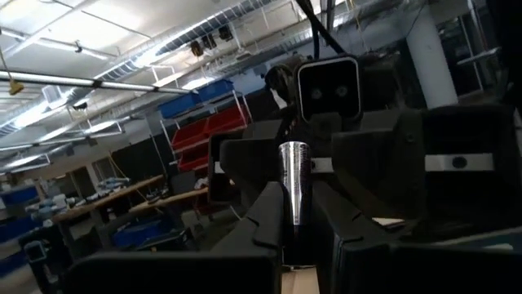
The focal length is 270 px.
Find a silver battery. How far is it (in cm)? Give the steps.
Location: (294, 150)
Edge pixels: (293, 141), (299, 224)
Apparent span = √((299 − 293)² + (224 − 141)²) = 83 px
Actual span ≈ 3.1 cm
Distance from the camera = focal length × actual span ÷ apparent span = 270 × 3.1 ÷ 83 = 10.1 cm
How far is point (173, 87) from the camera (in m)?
4.673
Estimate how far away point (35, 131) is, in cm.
454.5
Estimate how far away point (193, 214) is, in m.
3.727
